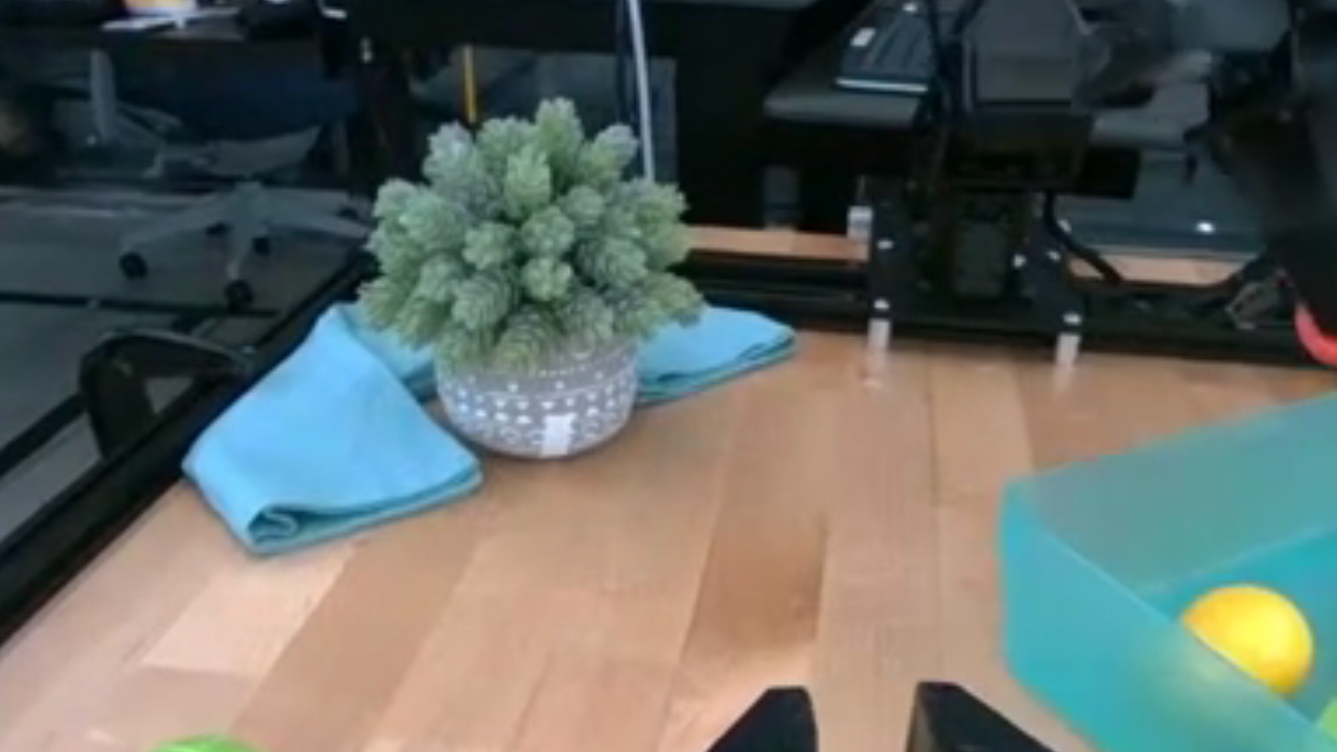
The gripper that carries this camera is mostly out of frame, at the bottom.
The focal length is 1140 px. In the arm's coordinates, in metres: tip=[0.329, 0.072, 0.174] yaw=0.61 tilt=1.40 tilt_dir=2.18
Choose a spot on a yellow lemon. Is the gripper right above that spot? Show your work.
Yellow lemon: at (1244, 617)
Going straight down, the gripper lands: below the picture
Gap right in the picture ≈ 0.159 m
Gap up in the picture ≈ 0.227 m
Picture right, in the arm's axes = (cos(yaw), sin(yaw)) = (cos(0.61), sin(0.61)) = (0.820, 0.573)
Picture up, in the arm's axes = (-sin(yaw), cos(yaw)) = (-0.573, 0.820)
Move = gap right × picture right + gap up × picture up = 0.159 × (0.820, 0.573) + 0.227 × (-0.573, 0.820) = (0.000, 0.277) m
Target = tip + move = (0.329, 0.072) + (0.000, 0.277) = (0.329, 0.349) m
Distance to move = √(0.000² + 0.277²) = 0.277 m
Lined up (within 0.02 m)? 0.277 ≥ 0.02, so no
